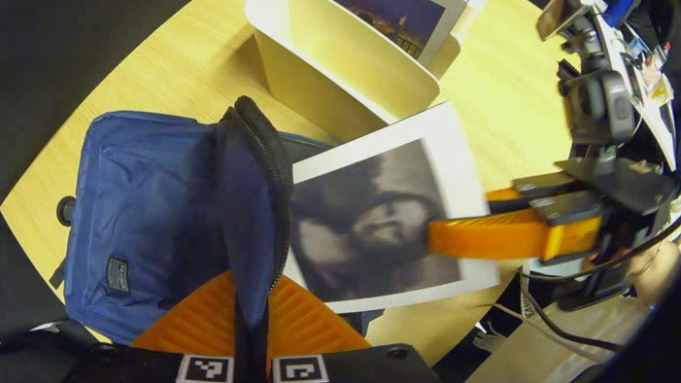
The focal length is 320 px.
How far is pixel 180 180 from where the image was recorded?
330mm

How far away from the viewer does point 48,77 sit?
0.855 ft

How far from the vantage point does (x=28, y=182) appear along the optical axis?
0.346 metres

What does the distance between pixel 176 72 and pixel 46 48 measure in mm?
227

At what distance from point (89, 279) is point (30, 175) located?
298 mm

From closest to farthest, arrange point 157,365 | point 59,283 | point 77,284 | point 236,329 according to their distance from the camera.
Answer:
1. point 157,365
2. point 236,329
3. point 77,284
4. point 59,283

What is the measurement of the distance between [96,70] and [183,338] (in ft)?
1.705

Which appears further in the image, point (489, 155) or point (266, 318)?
point (489, 155)

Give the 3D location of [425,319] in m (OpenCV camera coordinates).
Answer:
(0.144, 0.220, 0.431)

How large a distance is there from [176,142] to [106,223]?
0.149 metres

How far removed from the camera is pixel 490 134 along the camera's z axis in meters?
0.480

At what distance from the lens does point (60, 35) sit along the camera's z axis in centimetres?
22.7

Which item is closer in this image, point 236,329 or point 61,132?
point 236,329

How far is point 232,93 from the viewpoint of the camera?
433mm

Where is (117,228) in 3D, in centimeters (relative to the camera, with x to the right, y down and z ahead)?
(-26.2, 6.3, 30.4)

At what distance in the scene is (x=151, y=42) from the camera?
1.354 ft

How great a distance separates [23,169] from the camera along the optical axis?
0.338 metres
